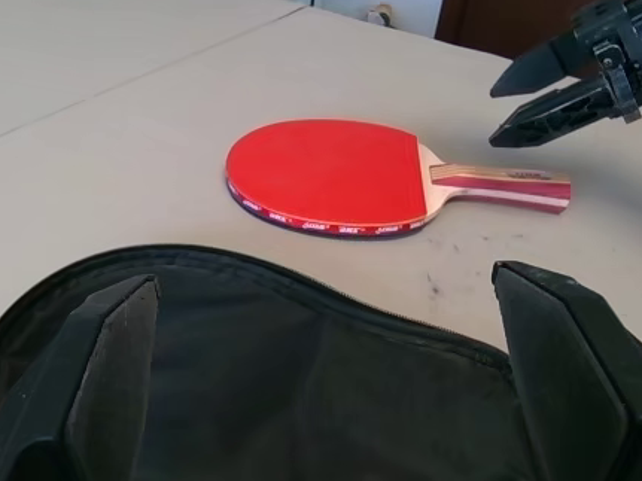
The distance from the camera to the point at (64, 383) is 8.1 centimetres.
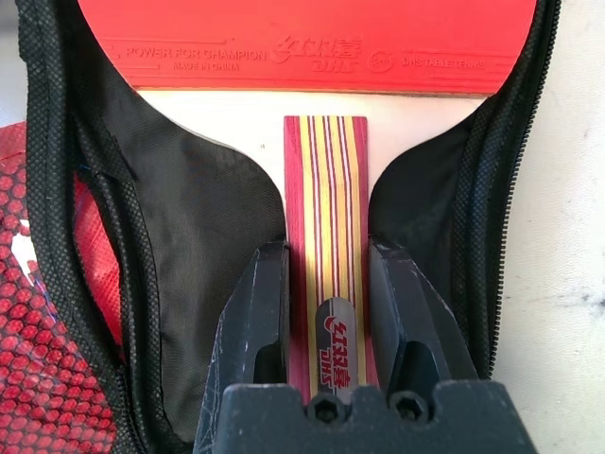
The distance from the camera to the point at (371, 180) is 10.8 centimetres.
